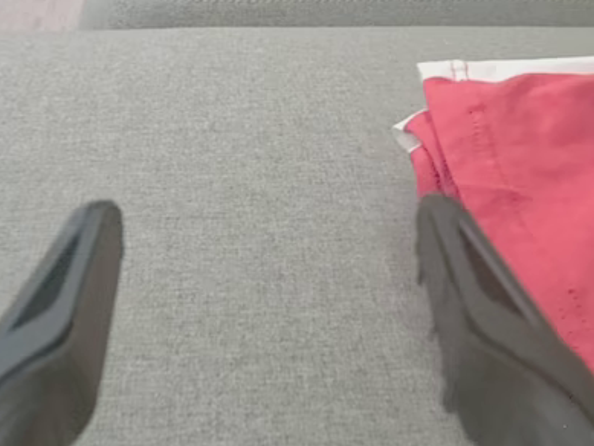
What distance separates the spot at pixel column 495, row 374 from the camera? Approx. 82 millimetres
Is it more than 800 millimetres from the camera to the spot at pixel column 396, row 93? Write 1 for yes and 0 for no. 0
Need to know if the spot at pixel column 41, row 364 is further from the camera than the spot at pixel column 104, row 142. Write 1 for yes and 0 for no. 0
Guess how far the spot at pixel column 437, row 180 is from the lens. Approx. 241 millimetres
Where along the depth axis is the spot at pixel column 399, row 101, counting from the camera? Approx. 367 millimetres
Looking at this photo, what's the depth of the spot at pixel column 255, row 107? Approx. 358 millimetres
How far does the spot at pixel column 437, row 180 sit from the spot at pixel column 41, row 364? Approx. 181 millimetres
